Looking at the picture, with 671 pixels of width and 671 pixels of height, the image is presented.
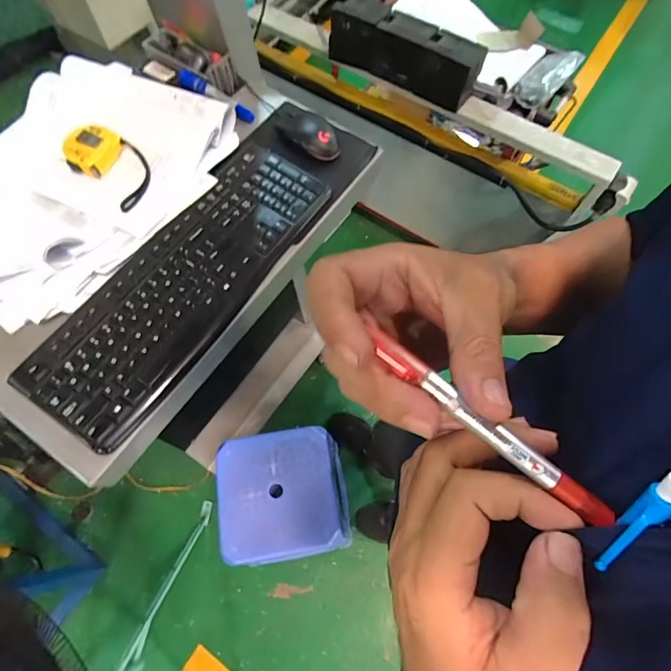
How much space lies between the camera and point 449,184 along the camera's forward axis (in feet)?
4.610

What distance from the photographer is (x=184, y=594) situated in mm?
1260

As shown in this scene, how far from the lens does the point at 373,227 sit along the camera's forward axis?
185.4 centimetres

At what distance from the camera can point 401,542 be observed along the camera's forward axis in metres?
0.186

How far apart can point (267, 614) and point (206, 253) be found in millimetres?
1226

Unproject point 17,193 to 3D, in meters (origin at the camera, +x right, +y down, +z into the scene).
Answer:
(-0.434, -0.194, 0.558)

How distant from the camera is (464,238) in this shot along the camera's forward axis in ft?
5.300

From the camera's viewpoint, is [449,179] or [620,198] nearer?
[620,198]

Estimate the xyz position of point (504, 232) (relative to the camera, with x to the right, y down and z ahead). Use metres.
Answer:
(0.614, -0.373, 1.482)

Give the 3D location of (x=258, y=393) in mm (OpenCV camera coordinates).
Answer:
(-270, 202, 1425)

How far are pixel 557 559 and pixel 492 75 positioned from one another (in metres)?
1.497

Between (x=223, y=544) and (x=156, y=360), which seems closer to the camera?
(x=156, y=360)

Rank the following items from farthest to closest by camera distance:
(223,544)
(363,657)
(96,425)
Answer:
(363,657) > (223,544) > (96,425)

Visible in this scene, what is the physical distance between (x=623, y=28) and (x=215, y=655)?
3.197m

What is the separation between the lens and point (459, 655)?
0.159 m

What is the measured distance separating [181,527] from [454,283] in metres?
1.485

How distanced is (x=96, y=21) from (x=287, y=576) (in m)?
2.057

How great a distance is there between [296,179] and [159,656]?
1.420 meters

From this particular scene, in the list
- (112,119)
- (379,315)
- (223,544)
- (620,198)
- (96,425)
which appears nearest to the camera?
(379,315)

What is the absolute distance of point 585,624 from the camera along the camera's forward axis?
14.2 cm

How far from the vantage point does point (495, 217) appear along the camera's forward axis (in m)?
1.414

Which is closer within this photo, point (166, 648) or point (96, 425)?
point (96, 425)

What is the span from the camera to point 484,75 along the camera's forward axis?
1.274 m
